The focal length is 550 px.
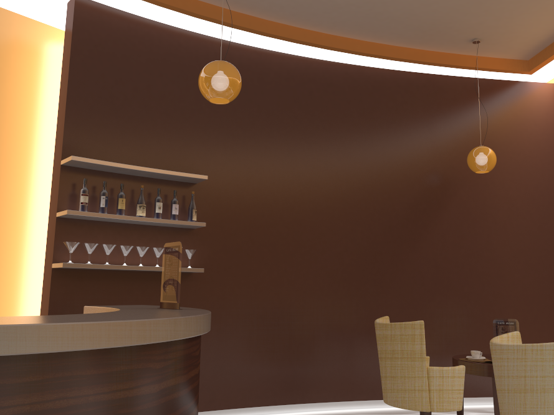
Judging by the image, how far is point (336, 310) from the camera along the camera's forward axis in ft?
19.2

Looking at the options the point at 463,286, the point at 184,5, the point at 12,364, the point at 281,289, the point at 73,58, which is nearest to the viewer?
the point at 12,364

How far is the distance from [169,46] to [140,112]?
2.51 feet

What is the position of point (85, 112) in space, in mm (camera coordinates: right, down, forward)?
(-1687, -839, 4863)

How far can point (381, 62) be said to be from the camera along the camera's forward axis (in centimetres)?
643

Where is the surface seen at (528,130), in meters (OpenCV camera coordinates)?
(3.04, -0.93, 6.62)

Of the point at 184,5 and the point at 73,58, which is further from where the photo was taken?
the point at 184,5

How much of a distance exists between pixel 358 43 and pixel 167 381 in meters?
4.69

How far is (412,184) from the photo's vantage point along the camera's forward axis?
6.28 metres

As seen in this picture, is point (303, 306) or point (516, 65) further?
point (516, 65)

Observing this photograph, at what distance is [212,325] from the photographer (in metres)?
5.32

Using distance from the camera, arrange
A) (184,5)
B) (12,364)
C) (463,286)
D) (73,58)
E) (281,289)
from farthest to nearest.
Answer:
(463,286), (281,289), (184,5), (73,58), (12,364)

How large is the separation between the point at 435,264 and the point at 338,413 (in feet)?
6.35

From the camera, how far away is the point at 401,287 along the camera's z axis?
607 centimetres

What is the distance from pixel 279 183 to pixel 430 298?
6.98 feet

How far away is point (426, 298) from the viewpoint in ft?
20.1

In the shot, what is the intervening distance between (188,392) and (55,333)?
3.14ft

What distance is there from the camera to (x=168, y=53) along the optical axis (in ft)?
17.8

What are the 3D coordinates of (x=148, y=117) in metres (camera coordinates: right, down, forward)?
(-1.21, -0.85, 5.22)

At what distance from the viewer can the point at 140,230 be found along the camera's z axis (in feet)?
16.6

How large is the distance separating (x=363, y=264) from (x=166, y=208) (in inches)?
87.2

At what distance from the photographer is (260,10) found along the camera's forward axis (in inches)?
217

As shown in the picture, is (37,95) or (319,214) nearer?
(37,95)
